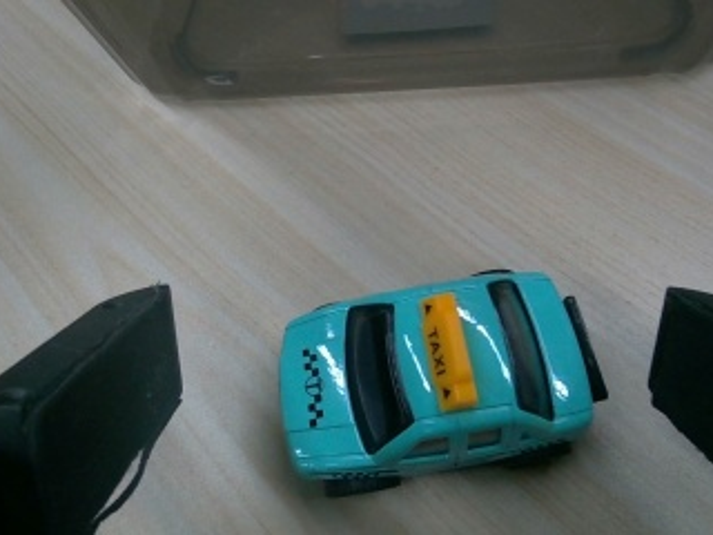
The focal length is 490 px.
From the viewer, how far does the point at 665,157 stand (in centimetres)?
13.6

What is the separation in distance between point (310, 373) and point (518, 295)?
4.6cm

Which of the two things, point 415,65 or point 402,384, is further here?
point 415,65

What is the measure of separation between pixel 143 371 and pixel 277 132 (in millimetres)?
101

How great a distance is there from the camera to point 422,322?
0.10 metres

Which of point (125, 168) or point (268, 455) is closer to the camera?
point (268, 455)

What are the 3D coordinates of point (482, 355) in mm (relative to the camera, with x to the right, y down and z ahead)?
(25, 17, 95)

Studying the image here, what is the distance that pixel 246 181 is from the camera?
5.86 inches

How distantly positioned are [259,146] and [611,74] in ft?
0.37

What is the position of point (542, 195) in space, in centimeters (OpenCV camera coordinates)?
(5.3, -2.1, 13.6)

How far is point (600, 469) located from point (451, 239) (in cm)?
6.6

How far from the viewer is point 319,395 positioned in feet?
0.33

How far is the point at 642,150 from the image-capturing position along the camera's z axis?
13.8cm

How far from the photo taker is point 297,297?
0.433 ft

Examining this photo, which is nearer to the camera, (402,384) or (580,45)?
(402,384)

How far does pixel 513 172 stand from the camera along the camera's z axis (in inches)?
5.50

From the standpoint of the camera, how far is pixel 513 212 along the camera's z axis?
13.5 cm

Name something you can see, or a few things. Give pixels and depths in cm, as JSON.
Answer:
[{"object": "turquoise toy taxi", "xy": [444, 373], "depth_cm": 9.5}]
